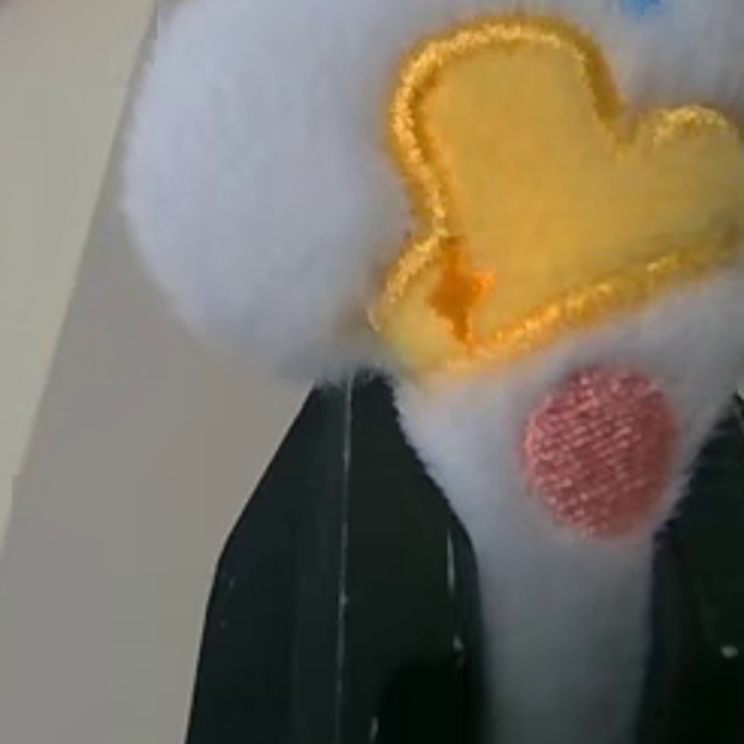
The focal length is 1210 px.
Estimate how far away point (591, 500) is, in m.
0.063
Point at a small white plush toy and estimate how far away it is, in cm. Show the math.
Location: (461, 140)
Opposite edges: (127, 213), (732, 394)
Size in pixels = √((732 − 127)² + (394 − 213)²) = 631 px
Physical size ≈ 3.8 cm
Distance from the camera = focal length × physical size / size in pixels = 1210 × 3.8 / 631 = 7.3 cm
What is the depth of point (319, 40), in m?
0.071
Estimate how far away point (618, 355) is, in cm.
6.4
